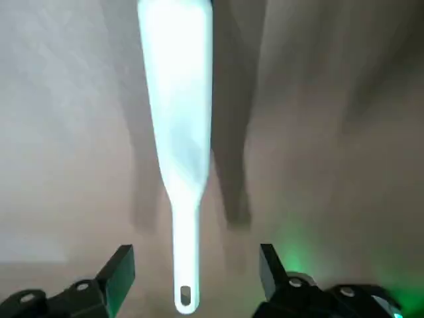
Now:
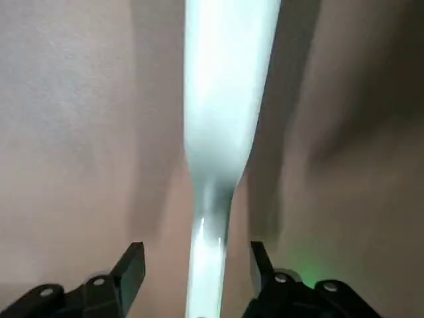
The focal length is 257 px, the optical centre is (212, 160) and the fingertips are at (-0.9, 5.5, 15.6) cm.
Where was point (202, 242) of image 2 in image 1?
[179, 243]
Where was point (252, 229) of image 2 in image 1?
[228, 217]
